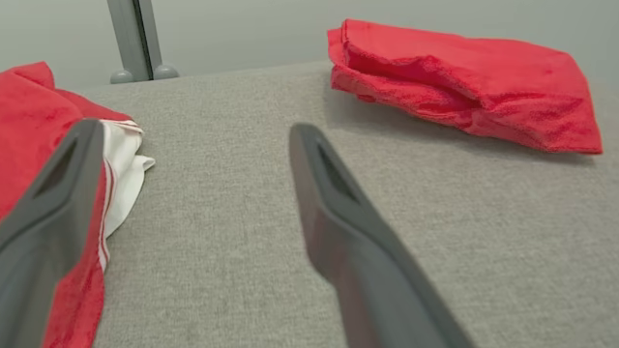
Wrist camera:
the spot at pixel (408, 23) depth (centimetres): 71
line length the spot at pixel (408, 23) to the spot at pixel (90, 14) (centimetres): 46
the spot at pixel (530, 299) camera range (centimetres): 24
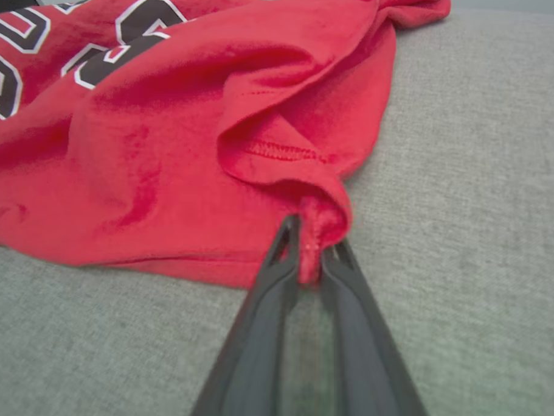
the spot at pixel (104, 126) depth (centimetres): 13
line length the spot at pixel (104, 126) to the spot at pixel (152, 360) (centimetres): 10
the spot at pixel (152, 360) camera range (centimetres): 9
